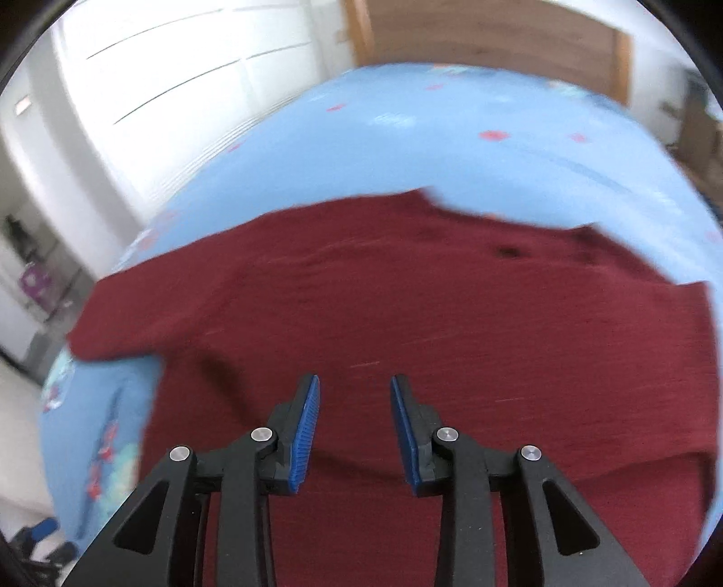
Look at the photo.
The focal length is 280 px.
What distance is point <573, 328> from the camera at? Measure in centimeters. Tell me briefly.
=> From the viewpoint of this photo, point <573, 328> is 13.8 centimeters away.
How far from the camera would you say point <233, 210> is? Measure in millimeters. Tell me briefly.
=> In camera coordinates, point <233, 210> has a depth of 319 millimeters.
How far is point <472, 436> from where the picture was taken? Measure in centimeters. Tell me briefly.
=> In camera coordinates, point <472, 436> has a depth of 12.3 centimeters.
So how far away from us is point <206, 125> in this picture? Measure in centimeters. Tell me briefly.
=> The camera sees point <206, 125> at a depth of 75.8 centimeters.
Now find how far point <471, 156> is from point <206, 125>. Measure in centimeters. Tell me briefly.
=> A string stretched from point <206, 125> to point <471, 156> would measure 96.7 centimeters.
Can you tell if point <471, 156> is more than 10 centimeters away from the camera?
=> Yes.
